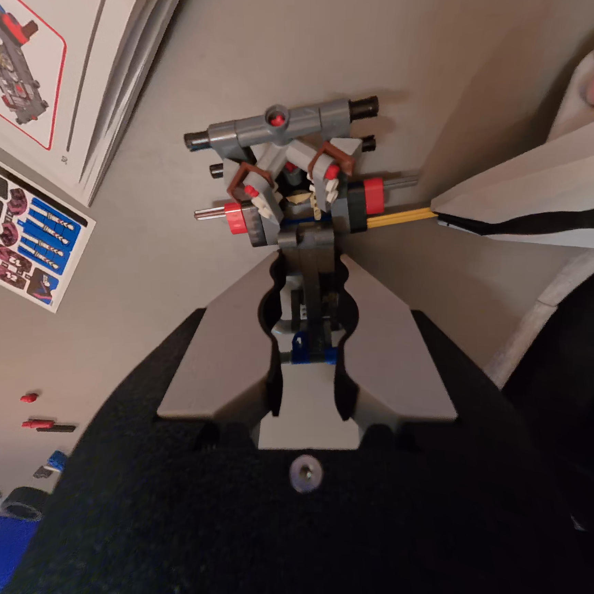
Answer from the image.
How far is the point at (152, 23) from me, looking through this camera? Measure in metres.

That's 0.10 metres.

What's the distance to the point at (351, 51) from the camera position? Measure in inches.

It's about 4 inches away.

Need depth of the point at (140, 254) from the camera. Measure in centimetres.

Around 16 centimetres.

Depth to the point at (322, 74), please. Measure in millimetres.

110 millimetres.

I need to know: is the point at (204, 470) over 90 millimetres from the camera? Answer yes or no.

No

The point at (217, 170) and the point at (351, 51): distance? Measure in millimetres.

Roughly 72 millimetres in a straight line.

